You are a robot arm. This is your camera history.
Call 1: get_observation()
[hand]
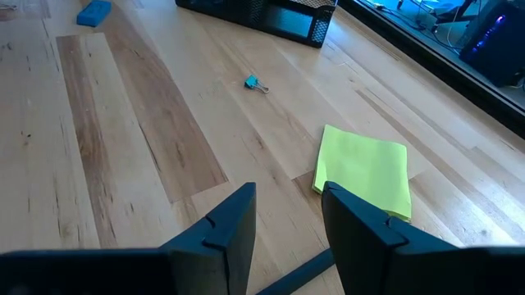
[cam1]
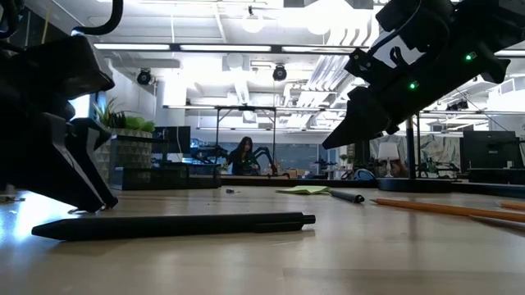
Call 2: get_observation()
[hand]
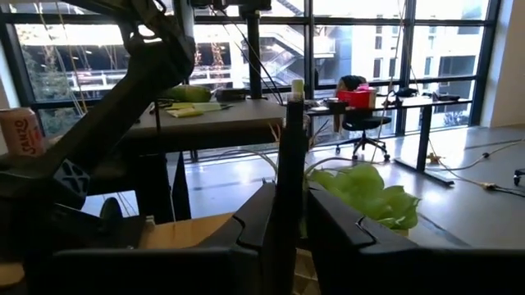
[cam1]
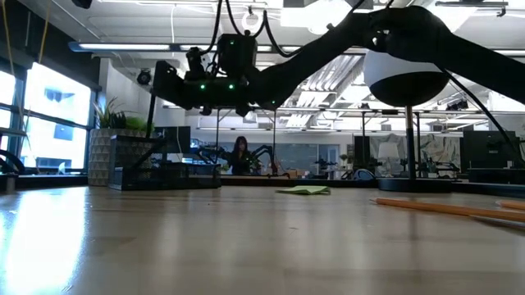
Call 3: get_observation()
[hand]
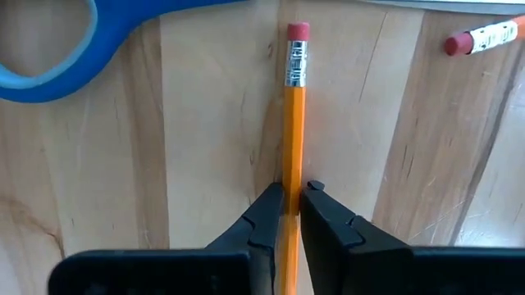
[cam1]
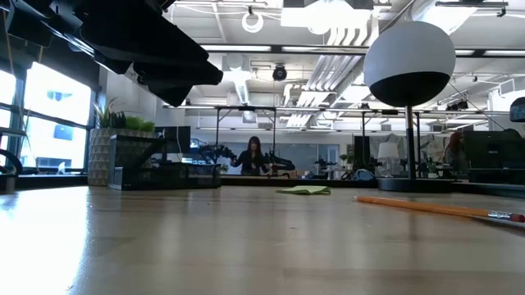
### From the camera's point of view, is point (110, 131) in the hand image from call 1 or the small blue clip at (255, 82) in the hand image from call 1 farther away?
The small blue clip at (255, 82) in the hand image from call 1.

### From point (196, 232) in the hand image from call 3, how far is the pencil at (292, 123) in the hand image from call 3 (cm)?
~6.2 centimetres

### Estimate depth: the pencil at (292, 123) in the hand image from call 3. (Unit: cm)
Looks like 9.4 centimetres.

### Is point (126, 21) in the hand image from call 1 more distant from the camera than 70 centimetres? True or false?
false

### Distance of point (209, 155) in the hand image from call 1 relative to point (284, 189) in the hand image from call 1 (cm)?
Straight line: 6.4 centimetres.

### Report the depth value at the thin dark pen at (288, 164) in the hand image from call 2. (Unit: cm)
Roughly 10.2 centimetres.

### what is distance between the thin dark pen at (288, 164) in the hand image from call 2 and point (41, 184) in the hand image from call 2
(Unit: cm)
The distance is about 26.2 centimetres.

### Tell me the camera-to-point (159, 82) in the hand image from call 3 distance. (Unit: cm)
Around 9.0 centimetres.

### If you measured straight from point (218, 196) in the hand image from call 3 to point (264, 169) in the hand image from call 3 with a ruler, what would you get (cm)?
About 2.2 centimetres apart.

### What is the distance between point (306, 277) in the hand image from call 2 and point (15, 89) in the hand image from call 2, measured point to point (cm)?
Close to 360.5 centimetres.

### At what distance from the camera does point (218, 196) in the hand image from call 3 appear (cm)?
It's 10.7 centimetres away.

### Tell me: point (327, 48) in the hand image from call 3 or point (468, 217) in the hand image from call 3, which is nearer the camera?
point (327, 48) in the hand image from call 3

